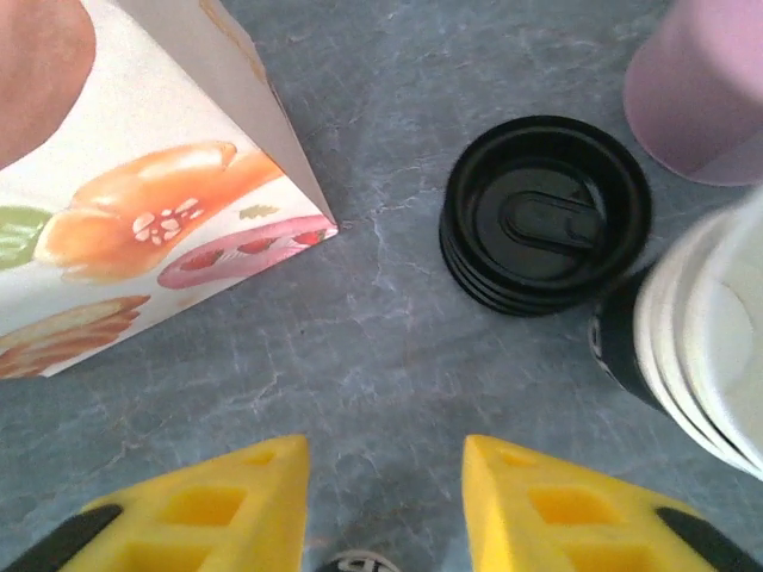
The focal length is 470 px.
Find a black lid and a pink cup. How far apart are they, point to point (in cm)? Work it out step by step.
Black lid: pixel (546, 211), depth ≈ 22.4 cm
Pink cup: pixel (695, 78), depth ≈ 20.4 cm
Offset in the image plane ≈ 8.2 cm
Depth offset = 22.4 − 20.4 = 2.0 cm
Total distance = √(offset in the image plane² + depth offset²) = √(8.2² + 2.0²) = 8.4 cm
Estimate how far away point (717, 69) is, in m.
0.19
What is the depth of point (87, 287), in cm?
19.2
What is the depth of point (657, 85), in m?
0.23
